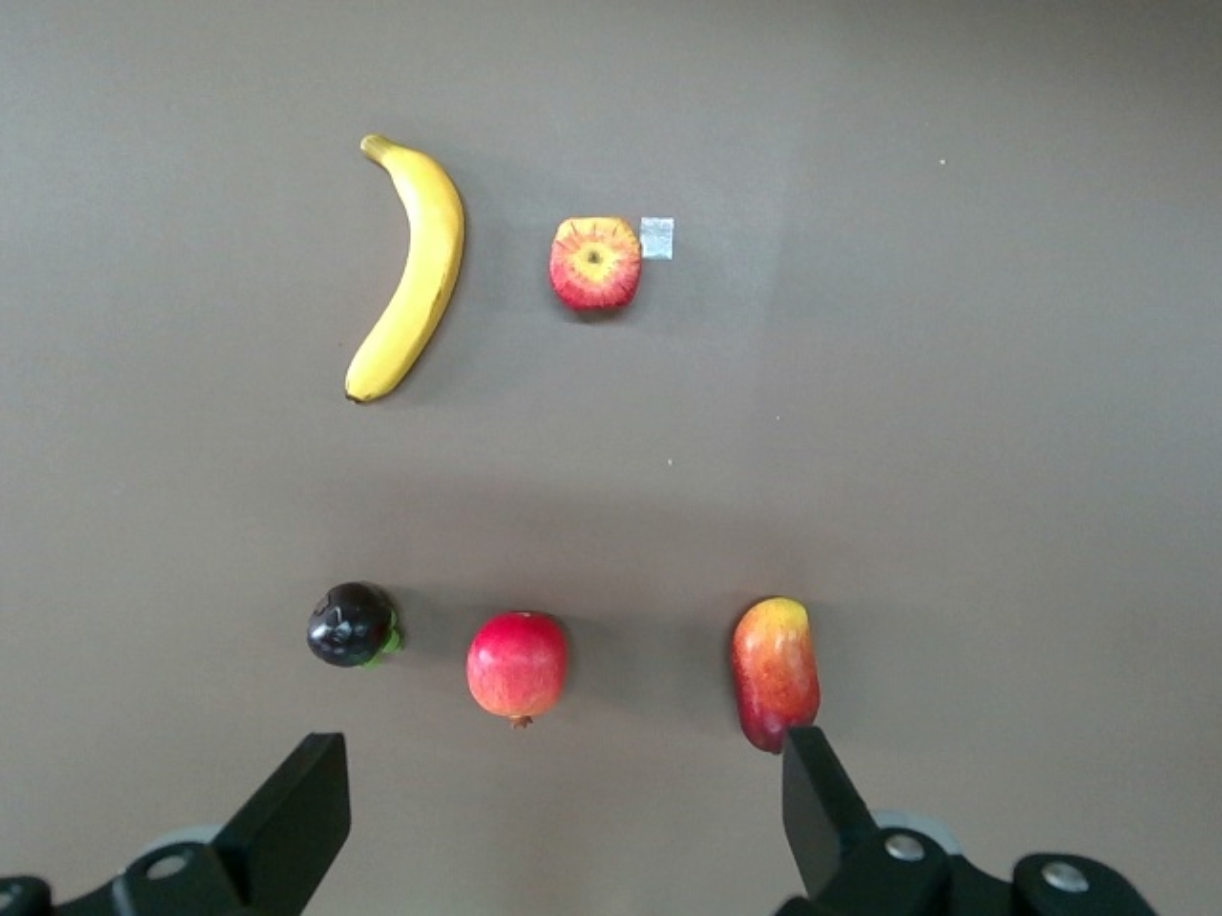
Prompt: Rotate the picture so its left edge becomes the top. Is the apple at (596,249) now above or below the banana?
(A) below (B) above
Response: A

Prompt: Sweeping the apple away from the banana means moving it which way in the image, right or left?
(A) right (B) left
Response: A

